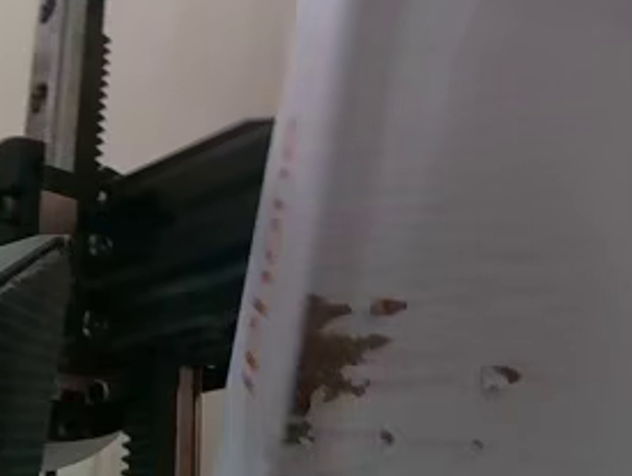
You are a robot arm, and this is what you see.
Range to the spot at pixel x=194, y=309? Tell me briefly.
Around 0.142 metres.
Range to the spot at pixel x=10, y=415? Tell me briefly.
Around 0.080 metres.
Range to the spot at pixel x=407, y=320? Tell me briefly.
Around 0.106 metres.
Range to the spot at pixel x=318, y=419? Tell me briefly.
Around 0.104 metres.
